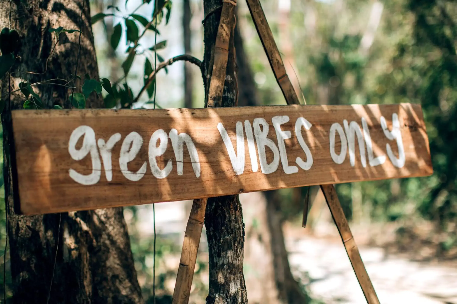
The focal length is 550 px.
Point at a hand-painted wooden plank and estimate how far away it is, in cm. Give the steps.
Location: (214, 154)
Edge pixels: (18, 164), (425, 138)
Apparent size = √((425 - 18)² + (164 - 138)²) = 408 px
Actual size ≈ 76.6 cm
Distance from the camera = focal length × actual size / apparent size = 550 × 76.6 / 408 = 103.3 cm
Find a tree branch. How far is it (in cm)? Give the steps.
Location: (166, 64)
Edge pixels: (133, 100), (193, 57)
Apparent size = √((193 - 133)² + (100 - 57)²) = 74 px
Actual size ≈ 17.1 cm
Distance from the camera = focal length × actual size / apparent size = 550 × 17.1 / 74 = 127.1 cm
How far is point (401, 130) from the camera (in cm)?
126.1
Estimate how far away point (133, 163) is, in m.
0.98
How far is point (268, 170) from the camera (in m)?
1.09
